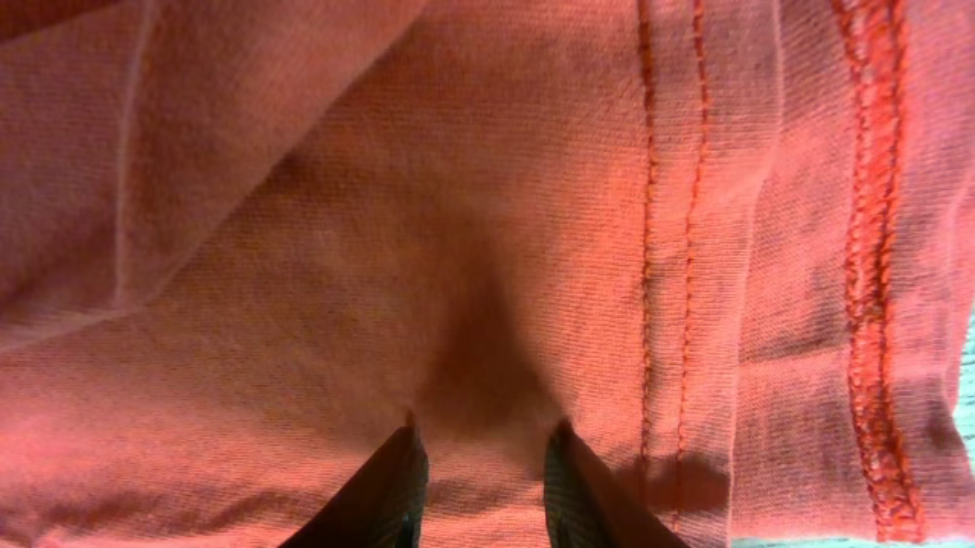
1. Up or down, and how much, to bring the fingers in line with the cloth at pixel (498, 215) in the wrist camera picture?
Up by 4.7 cm
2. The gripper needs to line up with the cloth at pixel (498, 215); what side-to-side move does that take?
Right by 0.3 cm
